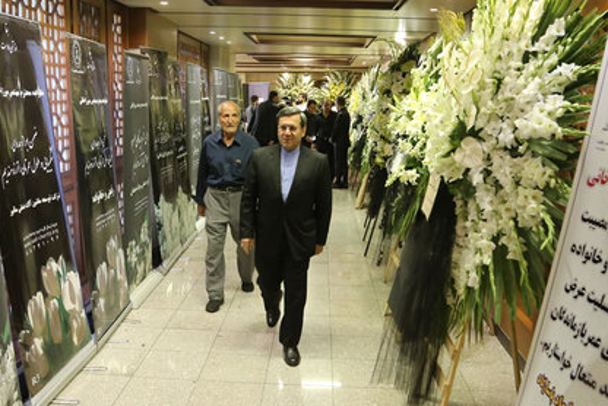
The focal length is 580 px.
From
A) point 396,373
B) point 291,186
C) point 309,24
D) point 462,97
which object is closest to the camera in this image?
point 462,97

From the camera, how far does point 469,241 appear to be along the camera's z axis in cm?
252

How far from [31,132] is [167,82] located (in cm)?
265

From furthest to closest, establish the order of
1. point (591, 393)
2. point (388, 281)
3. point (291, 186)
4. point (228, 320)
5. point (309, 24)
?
point (309, 24) → point (388, 281) → point (228, 320) → point (291, 186) → point (591, 393)

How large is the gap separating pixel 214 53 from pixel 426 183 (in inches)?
502

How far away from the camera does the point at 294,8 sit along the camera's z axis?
8.36 m

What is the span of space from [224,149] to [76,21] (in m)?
3.22

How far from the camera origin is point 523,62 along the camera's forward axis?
2.41m

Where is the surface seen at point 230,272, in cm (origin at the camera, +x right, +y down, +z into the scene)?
(-74, 69, 573)

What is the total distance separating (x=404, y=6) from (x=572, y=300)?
658 centimetres

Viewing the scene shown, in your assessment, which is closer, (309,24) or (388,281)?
(388,281)

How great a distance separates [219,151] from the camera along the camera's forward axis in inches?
188

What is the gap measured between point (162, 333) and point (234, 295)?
98cm

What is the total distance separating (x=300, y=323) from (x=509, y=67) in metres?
2.08

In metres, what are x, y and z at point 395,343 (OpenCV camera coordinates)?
(0.47, 0.72, 3.00)

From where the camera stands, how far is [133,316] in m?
4.45

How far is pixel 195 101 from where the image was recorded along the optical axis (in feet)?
22.8

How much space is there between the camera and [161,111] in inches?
212

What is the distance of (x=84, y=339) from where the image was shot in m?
3.62

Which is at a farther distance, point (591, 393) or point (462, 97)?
point (462, 97)

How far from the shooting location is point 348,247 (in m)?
6.82

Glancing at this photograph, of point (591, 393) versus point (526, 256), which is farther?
point (526, 256)

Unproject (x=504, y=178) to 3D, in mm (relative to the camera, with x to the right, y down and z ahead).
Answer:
(798, -95, 2369)
